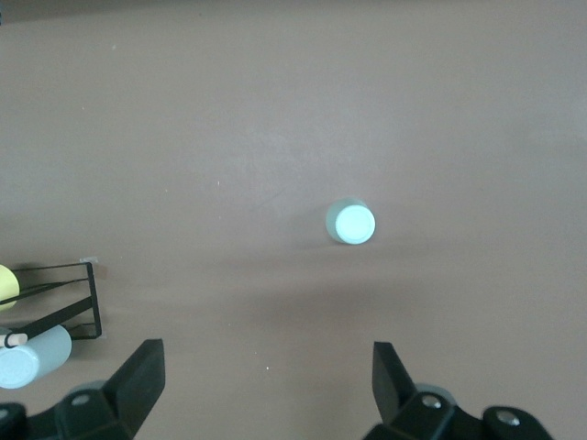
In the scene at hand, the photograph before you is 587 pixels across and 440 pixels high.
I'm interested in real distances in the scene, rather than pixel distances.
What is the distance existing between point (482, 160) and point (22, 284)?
80.2 centimetres

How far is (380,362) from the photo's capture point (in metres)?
0.136

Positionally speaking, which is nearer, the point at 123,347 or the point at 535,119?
the point at 535,119

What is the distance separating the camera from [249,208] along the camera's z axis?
0.588m

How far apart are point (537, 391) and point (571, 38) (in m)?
0.582

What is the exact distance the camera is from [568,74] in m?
0.559

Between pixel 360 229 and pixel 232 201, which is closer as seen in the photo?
pixel 360 229

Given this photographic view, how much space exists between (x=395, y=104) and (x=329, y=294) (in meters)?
0.329

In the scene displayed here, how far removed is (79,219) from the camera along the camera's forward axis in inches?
23.40

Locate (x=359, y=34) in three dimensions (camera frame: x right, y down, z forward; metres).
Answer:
(0.102, -0.298, 0.561)

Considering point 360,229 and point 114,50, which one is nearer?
point 360,229

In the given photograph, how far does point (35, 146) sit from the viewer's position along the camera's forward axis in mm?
586

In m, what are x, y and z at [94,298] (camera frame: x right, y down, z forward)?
(-0.342, 0.131, 0.599)

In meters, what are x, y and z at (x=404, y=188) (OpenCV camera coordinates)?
(0.177, -0.054, 0.581)

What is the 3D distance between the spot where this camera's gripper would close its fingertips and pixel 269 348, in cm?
47.1

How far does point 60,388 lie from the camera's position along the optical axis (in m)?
0.619

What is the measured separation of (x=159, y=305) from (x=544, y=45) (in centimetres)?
75.7

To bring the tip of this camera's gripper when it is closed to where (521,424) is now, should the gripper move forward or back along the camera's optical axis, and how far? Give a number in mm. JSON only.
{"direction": "back", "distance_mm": 71}

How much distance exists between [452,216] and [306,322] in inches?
11.79

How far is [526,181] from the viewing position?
0.575 metres

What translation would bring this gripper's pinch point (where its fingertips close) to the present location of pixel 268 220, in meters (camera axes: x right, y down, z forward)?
(-0.035, -0.061, 0.425)

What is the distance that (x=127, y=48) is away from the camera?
0.570 metres

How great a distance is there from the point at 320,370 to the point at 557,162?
0.521 meters

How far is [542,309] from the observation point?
591mm

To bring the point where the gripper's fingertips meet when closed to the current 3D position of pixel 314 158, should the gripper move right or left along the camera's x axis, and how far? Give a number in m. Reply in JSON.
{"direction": "right", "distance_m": 0.041}
